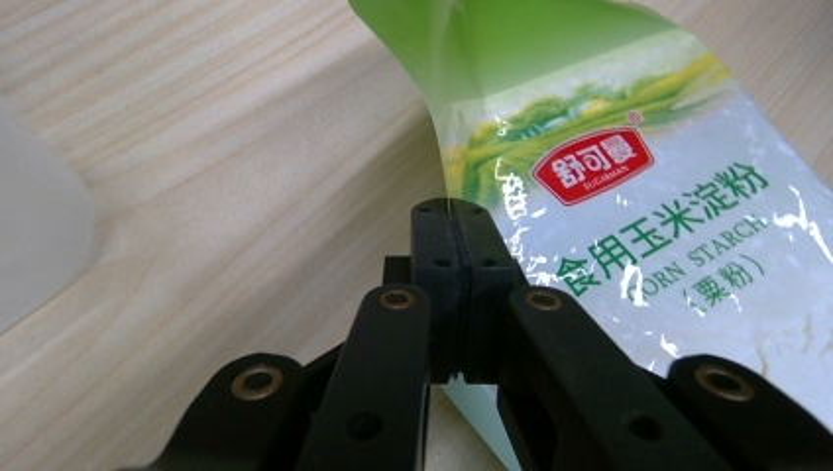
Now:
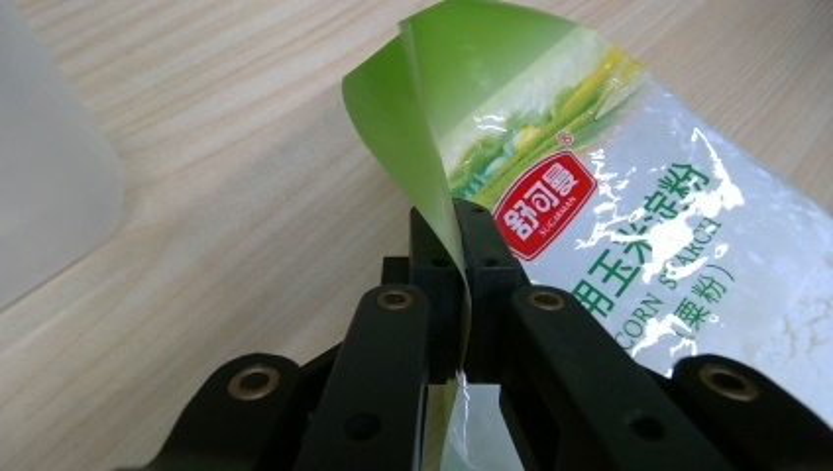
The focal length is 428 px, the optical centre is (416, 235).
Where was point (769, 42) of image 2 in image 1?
[782, 36]
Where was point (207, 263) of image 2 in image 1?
[186, 297]
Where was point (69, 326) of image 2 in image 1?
[42, 369]
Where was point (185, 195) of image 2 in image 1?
[162, 224]
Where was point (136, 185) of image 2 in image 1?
[110, 215]
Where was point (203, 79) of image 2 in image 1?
[178, 98]
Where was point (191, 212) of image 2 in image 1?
[168, 243]
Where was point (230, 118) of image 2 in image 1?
[208, 140]
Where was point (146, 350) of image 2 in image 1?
[123, 391]
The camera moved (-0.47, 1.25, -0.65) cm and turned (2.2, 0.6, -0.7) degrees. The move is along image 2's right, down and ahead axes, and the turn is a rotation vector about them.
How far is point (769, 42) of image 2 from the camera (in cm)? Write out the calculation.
Match in image 1: (782, 36)
Lens distortion: small
With the camera's turn undone = (782, 36) rotated by (-2.2, -0.6, 0.7) degrees = (771, 62)
Disparity in y = 62 − 42 = 20 px
Pixels from centre = 62 − 235 = -173 px
Depth = (focal length × move down − pixels from centre × move ahead) ÷ disparity = (428 × 1.25 − (-173) × (-0.65)) ÷ 20 = (535 − 112.45) ÷ 20 = 422.55 ÷ 20 = 21.1 cm
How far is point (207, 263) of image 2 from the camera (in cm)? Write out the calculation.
Match in image 1: (186, 297)
Lens distortion: small
With the camera's turn undone = (186, 297) rotated by (-2.2, -0.6, 0.7) degrees = (178, 311)
Disparity in y = 311 − 263 = 48 px
Pixels from centre = 311 − 235 = 76 px
Depth = (focal length × move down − pixels from centre × move ahead) ÷ disparity = (428 × 1.25 − 76 × (-0.65)) ÷ 48 = (535 − (-49.4)) ÷ 48 = 584.4 ÷ 48 = 12.2 cm
